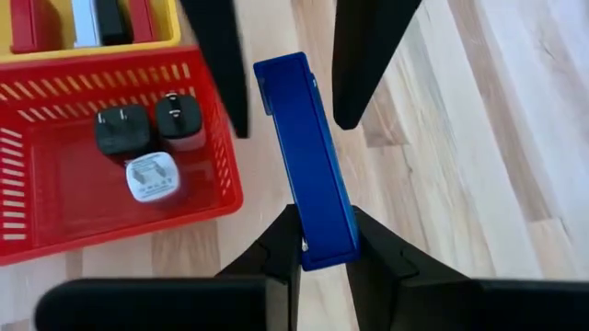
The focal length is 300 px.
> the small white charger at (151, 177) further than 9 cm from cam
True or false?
True.
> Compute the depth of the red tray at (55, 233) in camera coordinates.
20.1 cm.
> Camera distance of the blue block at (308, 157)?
8.3 cm.
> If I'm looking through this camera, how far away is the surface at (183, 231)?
21.7 cm.
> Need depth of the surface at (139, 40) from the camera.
21.0 cm.
